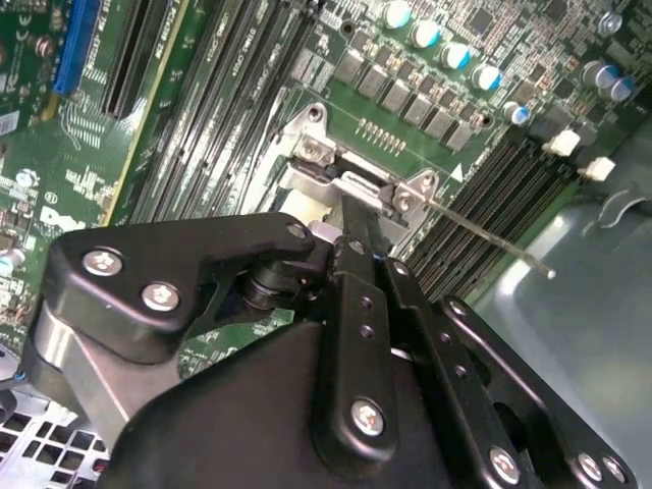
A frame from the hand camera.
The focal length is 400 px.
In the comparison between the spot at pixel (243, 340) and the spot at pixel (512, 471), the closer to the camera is the spot at pixel (512, 471).
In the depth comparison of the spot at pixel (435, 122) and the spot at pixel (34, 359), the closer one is the spot at pixel (34, 359).
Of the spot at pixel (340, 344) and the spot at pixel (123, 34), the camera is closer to the spot at pixel (340, 344).
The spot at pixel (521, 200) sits 17.9 centimeters from the camera.
